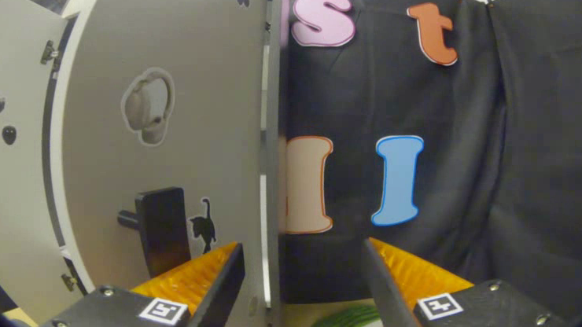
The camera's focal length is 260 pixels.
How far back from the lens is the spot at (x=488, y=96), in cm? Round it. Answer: 67
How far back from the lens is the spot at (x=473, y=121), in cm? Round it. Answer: 69
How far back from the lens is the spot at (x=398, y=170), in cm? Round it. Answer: 71
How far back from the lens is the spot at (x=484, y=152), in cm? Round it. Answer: 70
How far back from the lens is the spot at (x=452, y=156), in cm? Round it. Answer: 71
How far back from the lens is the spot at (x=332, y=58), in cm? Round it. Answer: 66
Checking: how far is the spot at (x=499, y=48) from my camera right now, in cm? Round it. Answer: 66
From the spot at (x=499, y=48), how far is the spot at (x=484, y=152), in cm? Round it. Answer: 50
